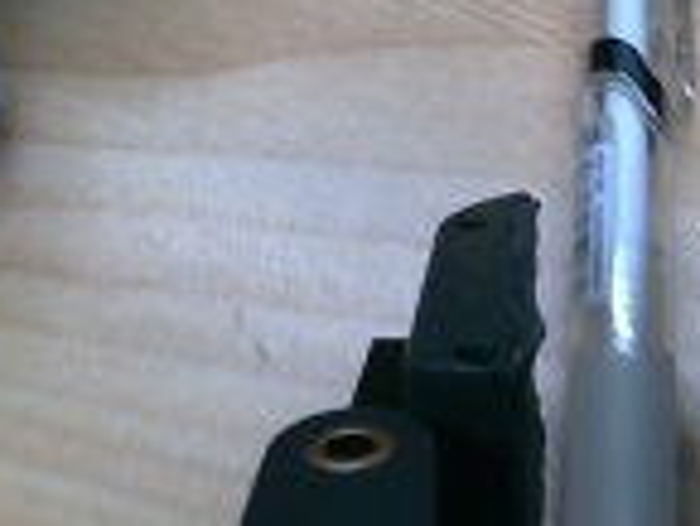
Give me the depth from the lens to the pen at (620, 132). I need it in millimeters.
108
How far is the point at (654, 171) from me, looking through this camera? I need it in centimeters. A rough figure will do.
11
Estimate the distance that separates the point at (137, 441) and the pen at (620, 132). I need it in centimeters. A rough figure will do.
6
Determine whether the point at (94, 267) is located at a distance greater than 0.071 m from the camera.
yep
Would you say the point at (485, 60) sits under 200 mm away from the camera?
yep
